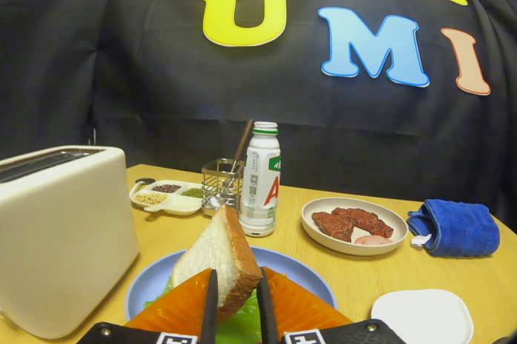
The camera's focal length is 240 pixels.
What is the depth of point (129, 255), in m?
0.271
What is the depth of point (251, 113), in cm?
70.8
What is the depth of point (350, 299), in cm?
22.8
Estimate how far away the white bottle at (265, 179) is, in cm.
38.0
